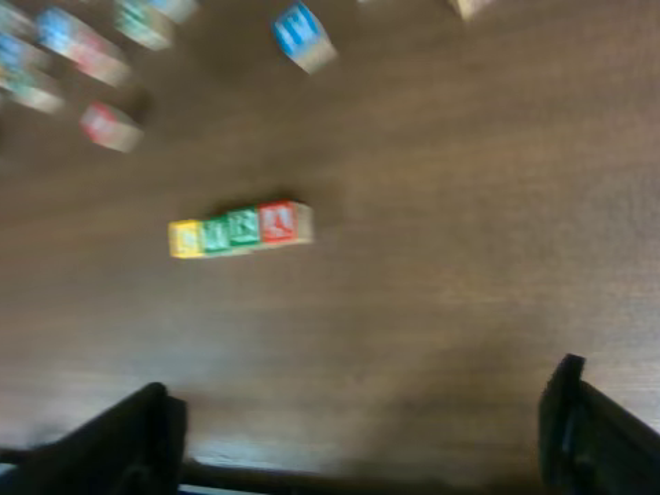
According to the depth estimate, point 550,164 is 29.8 centimetres from the camera.
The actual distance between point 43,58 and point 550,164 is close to 54.9 centimetres.
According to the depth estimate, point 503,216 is 31.0 centimetres from the camera.
